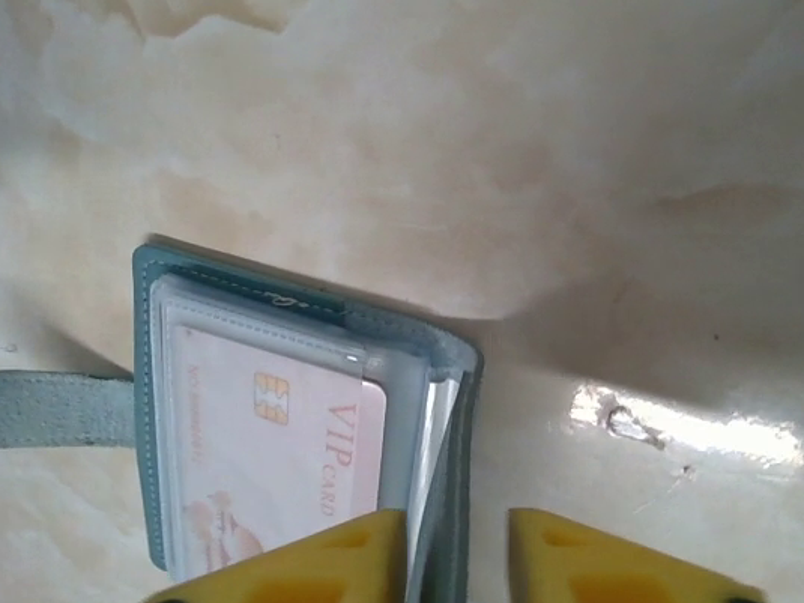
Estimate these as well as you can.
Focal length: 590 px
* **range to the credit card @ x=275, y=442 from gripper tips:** 6cm
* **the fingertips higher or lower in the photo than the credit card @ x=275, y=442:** lower
